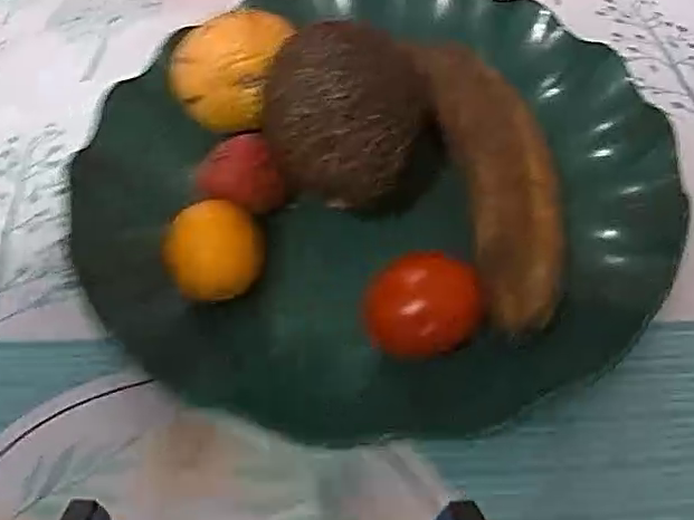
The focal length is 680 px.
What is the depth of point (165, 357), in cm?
21.6
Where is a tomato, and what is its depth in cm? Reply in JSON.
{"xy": [424, 302], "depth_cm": 20.4}
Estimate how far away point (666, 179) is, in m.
0.22
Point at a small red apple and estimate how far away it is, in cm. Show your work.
Position in the image: (241, 172)
Opposite edges: (200, 198), (275, 163)
Size in pixels = sqrt((275 - 200)^2 + (198 - 163)^2) = 83 px
Actual size ≈ 3.0 cm
Distance = focal length * actual size / size in pixels = 680 * 3.0 / 83 = 24.6 cm
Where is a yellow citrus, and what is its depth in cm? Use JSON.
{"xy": [227, 68], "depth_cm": 25.3}
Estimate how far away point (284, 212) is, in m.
0.26
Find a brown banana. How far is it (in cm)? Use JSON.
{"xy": [504, 194], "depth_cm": 21.3}
